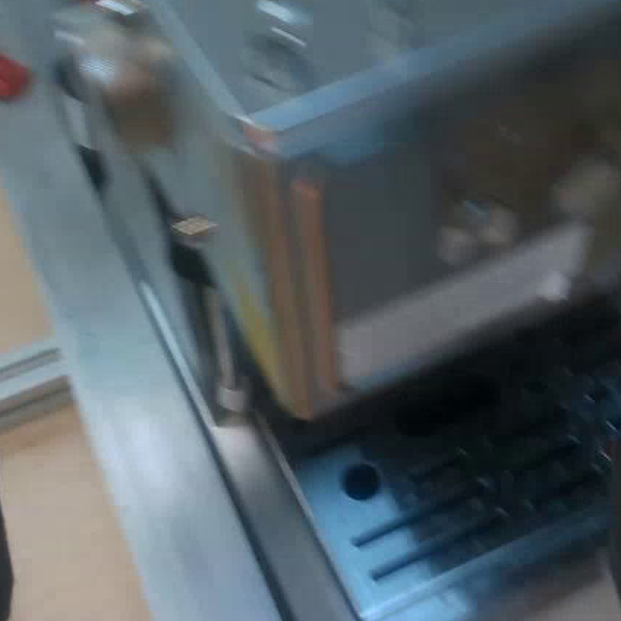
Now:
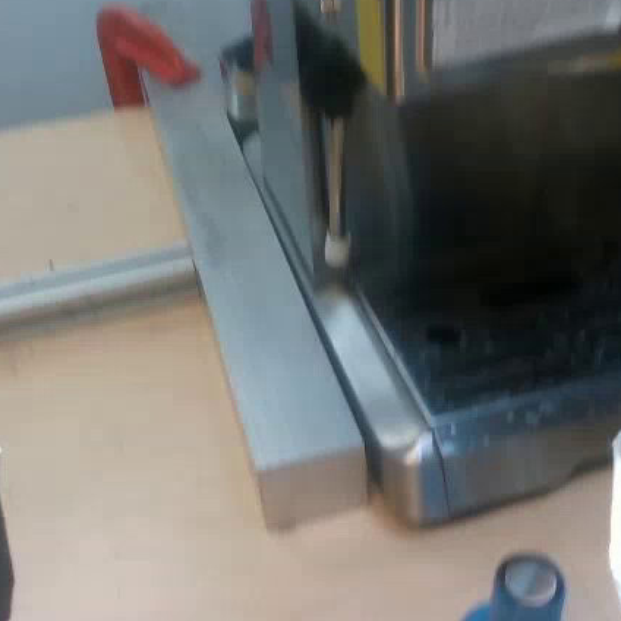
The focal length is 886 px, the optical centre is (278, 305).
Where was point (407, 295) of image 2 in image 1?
[313, 424]
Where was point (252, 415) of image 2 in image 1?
[155, 612]
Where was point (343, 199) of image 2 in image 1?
[232, 353]
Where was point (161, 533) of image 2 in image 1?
out of view
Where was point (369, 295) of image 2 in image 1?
[271, 427]
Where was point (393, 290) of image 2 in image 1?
[297, 419]
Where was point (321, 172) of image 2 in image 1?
[204, 327]
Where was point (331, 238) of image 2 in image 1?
[225, 387]
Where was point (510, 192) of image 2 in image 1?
hidden
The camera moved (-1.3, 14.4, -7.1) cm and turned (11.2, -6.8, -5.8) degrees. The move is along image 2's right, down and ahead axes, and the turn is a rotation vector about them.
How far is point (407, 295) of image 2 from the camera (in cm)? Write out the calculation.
Same point in image 1: (313, 424)
Lens distortion: small
Corrected for the turn = (313, 424) rotated by (-11.2, 6.8, 5.8) degrees = (402, 619)
Shift in y = 619 - 295 = 324 px
Pixels from centre = 619 - 305 = 314 px
Depth = (focal length * move down - pixels from centre * move ahead) / shift = (886 * 14.4 - 314 * (-7.1)) / 324 = (12758.4 - (-2229.4)) / 324 = 14987.8 / 324 = 46.3 cm
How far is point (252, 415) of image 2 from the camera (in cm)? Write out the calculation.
Same point in image 1: (155, 612)
Lens distortion: small
Corrected for the turn = (155, 612) rotated by (-11.2, 6.8, 5.8) degrees = (213, 807)
Shift in y = 807 - 415 = 392 px
Pixels from centre = 807 - 305 = 502 px
Depth = (focal length * move down - pixels from centre * move ahead) / shift = (886 * 14.4 - 502 * (-7.1)) / 392 = (12758.4 - (-3564.2)) / 392 = 16322.6 / 392 = 41.6 cm
